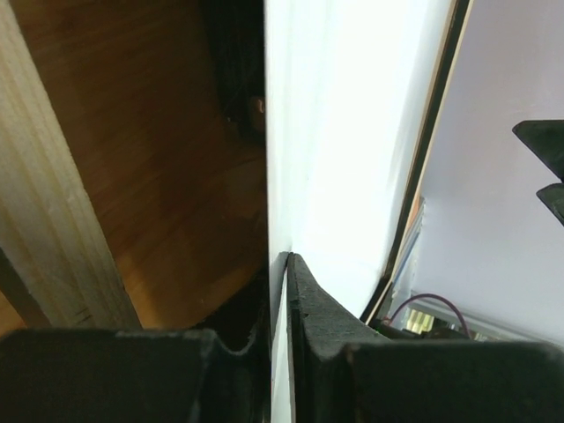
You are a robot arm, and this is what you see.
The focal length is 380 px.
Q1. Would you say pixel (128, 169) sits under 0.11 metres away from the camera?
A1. no

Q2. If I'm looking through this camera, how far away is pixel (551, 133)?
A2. approximately 0.322 metres

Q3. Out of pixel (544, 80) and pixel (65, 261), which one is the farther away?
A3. pixel (544, 80)

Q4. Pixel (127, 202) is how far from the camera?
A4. approximately 0.139 metres

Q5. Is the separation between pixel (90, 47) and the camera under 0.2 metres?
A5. yes

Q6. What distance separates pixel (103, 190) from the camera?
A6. approximately 0.130 metres

